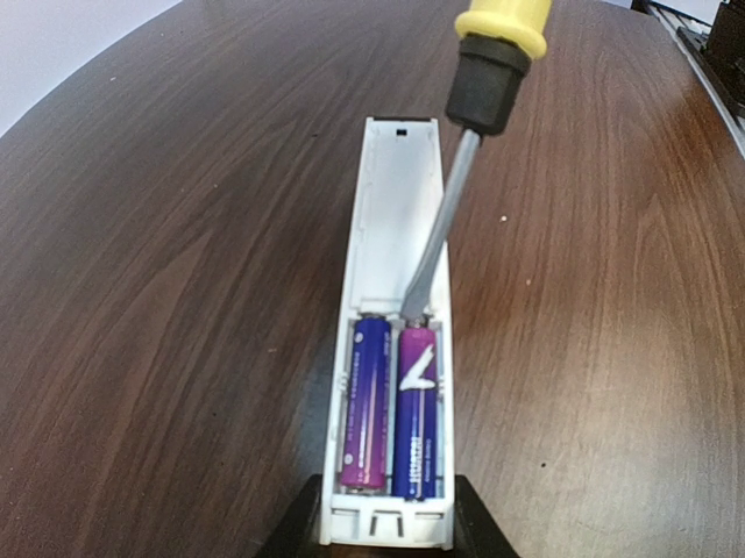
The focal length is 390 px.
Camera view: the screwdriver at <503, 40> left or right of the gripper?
right

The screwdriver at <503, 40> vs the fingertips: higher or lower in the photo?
In the photo, the screwdriver at <503, 40> appears higher than the fingertips.

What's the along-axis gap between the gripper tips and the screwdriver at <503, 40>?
The screwdriver at <503, 40> is 0.012 meters ahead.

